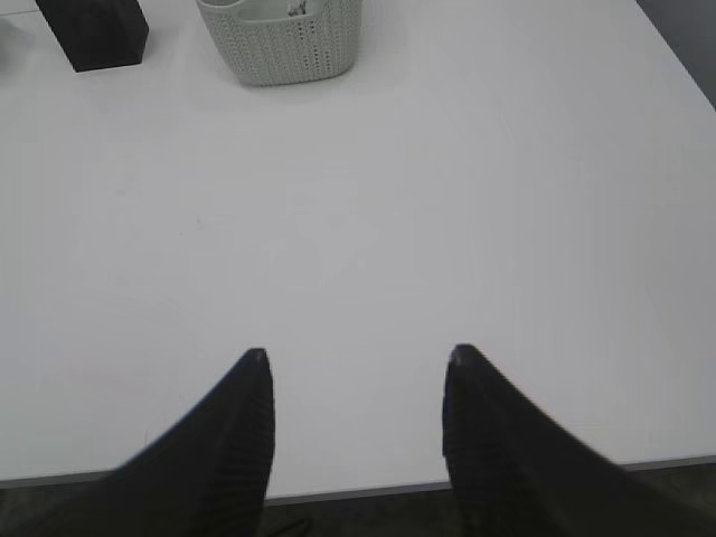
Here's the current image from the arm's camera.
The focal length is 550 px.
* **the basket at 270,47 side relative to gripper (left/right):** Left.
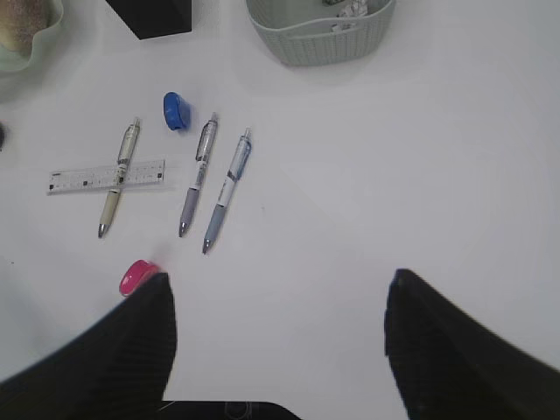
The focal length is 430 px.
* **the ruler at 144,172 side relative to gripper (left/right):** Left.
